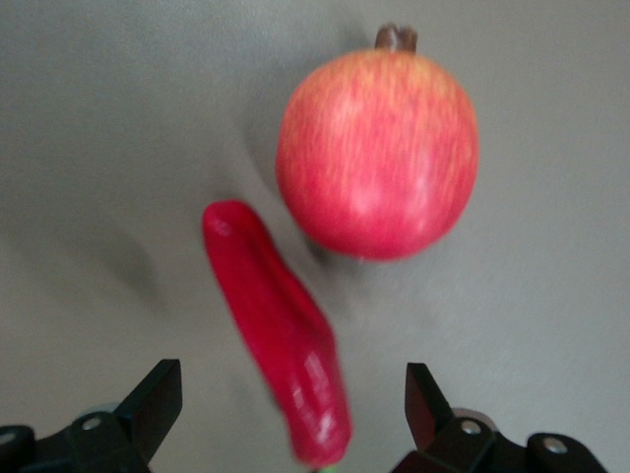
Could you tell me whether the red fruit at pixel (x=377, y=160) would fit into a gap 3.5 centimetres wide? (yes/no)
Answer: No
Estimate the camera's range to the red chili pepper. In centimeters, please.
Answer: 16.5 centimetres
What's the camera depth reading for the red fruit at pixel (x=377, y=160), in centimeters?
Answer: 11.8 centimetres
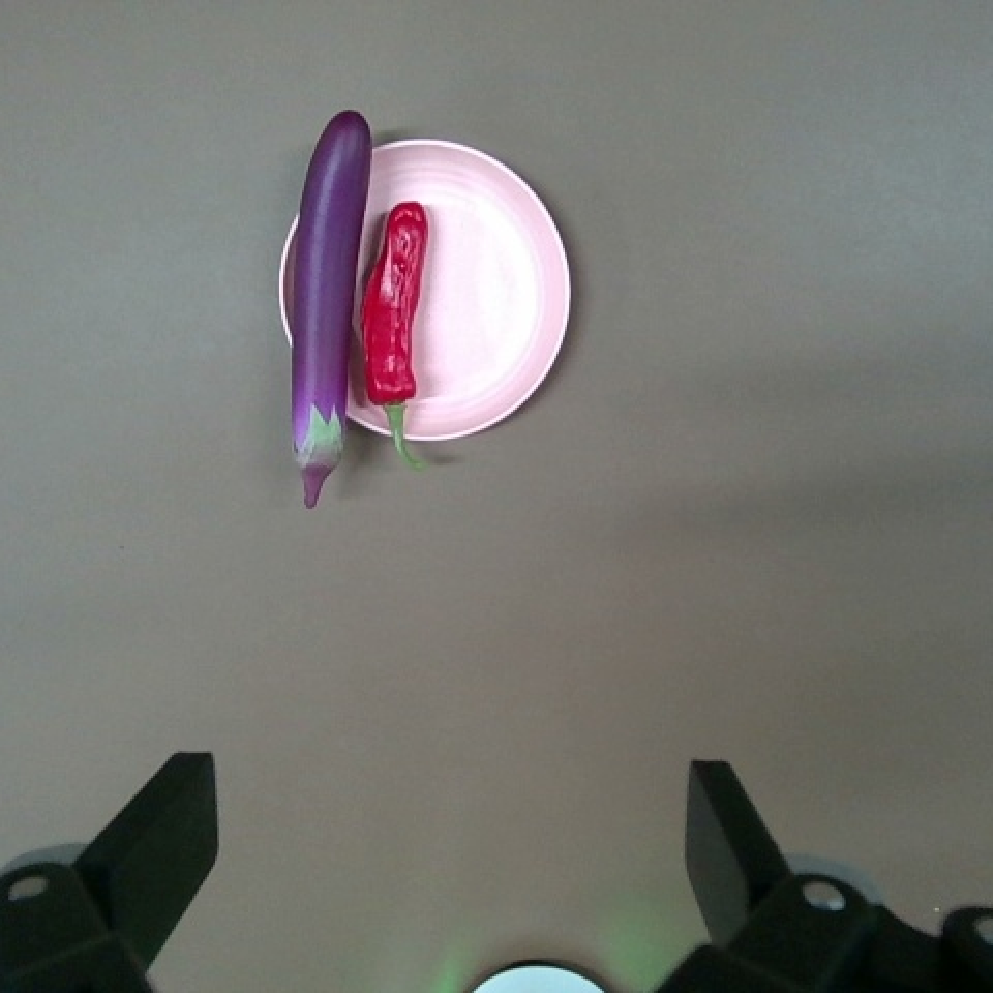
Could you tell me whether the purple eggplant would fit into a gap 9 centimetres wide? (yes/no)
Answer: Yes
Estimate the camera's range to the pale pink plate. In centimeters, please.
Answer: 56.3 centimetres
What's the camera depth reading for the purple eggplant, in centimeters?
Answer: 49.1 centimetres
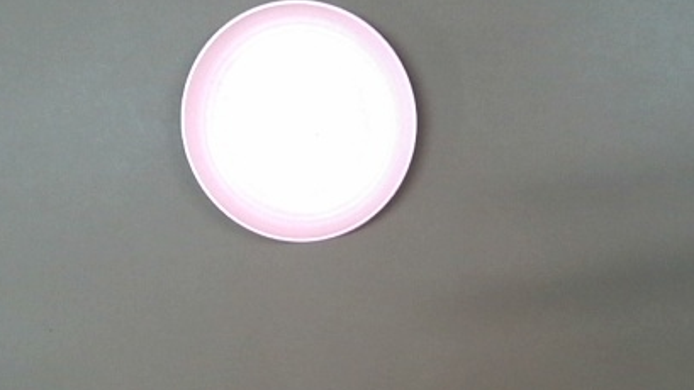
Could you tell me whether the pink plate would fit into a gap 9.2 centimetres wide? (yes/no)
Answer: No
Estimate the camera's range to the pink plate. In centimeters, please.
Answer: 56.9 centimetres
